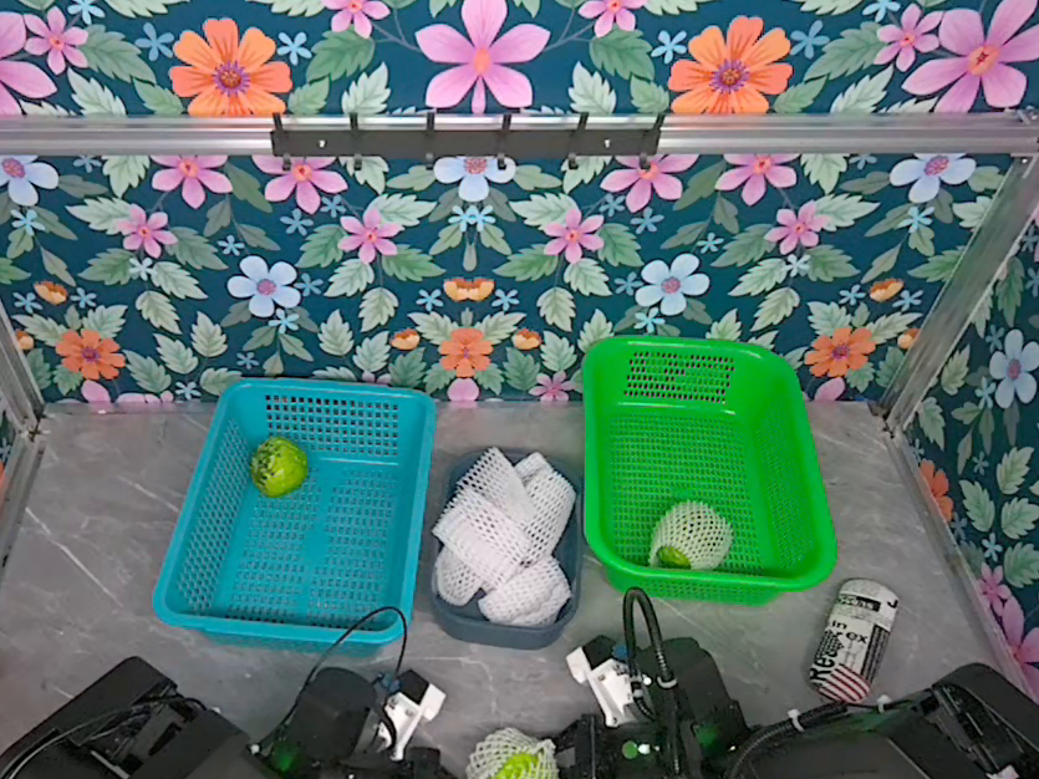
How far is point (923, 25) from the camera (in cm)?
87.8
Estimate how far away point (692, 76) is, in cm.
91.8
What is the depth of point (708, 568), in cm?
99.6
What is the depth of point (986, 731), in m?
0.546
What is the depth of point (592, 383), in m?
1.146
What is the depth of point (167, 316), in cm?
114.5
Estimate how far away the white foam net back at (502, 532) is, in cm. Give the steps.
True span ~ 19.7 cm
Opposite edges: (500, 616), (504, 449)
Span in pixels = sqrt((504 - 500)**2 + (616 - 449)**2) = 167 px
Focal length ~ 910 px
Distance from the camera = focal length * true span / span in pixels = 910 * 19.7 / 167 = 107.3 cm
